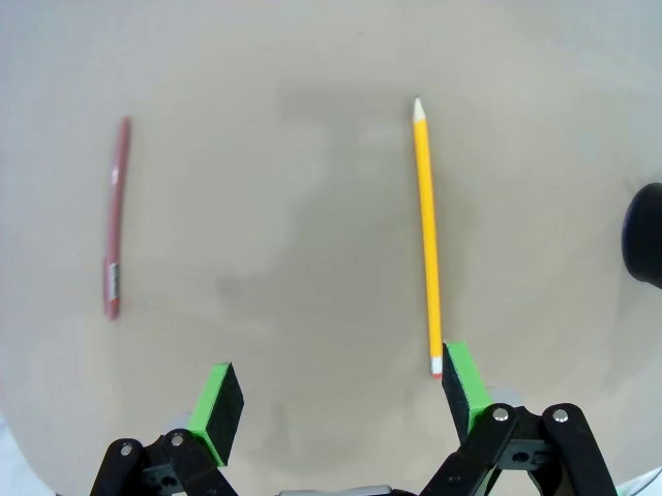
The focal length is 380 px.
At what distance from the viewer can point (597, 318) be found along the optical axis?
24.3cm

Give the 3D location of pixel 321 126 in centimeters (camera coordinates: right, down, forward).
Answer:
(-0.7, -7.7, 21.5)

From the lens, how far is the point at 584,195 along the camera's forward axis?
22.1 cm

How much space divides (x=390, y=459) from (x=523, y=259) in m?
0.189

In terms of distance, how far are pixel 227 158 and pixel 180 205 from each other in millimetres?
44

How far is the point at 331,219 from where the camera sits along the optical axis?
0.751 feet

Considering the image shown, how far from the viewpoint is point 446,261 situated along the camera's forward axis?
0.234 meters

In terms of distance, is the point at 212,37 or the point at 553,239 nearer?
the point at 212,37

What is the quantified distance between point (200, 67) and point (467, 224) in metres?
0.197

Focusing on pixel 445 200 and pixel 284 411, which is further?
pixel 284 411

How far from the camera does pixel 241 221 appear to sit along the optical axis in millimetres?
230

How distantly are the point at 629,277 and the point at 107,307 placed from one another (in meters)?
0.409

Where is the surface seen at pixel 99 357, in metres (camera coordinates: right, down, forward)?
(-0.191, 0.083, 0.259)

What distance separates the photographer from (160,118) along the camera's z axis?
214 millimetres

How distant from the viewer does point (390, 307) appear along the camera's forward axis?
0.242 meters

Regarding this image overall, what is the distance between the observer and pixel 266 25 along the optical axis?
19.9 centimetres

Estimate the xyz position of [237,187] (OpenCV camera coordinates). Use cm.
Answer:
(-5.9, -4.2, 22.5)

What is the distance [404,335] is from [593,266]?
0.501 feet

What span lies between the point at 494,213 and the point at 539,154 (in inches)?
2.02

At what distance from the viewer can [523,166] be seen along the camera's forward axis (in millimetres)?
218

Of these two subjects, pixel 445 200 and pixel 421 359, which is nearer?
pixel 445 200
